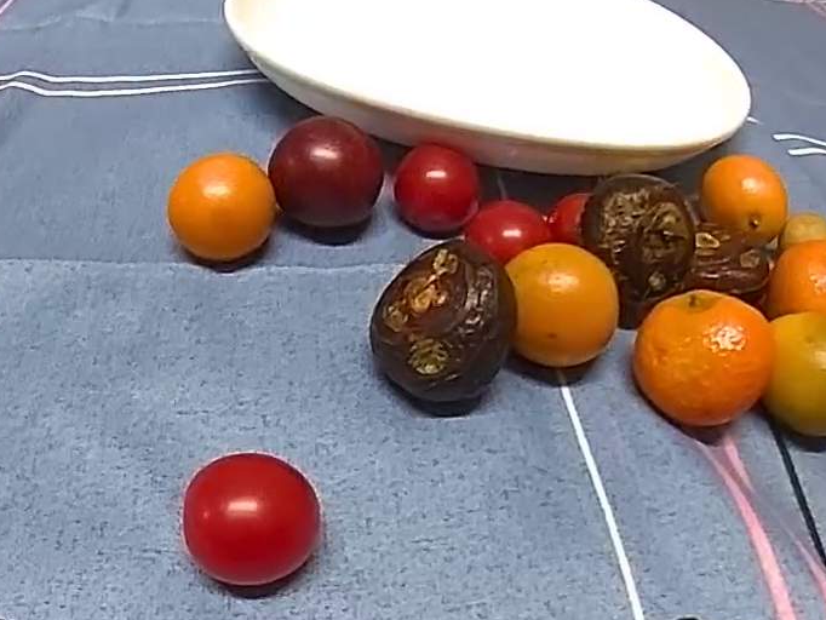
Prompt: Would a person facing the camera need to reach to their left to get the lone cherry tomato at pixel (251,520)?
Response: No.

Prompt: Would the lone cherry tomato at pixel (251,520) have to move leftward in the picture to reach its centre?
Response: No.

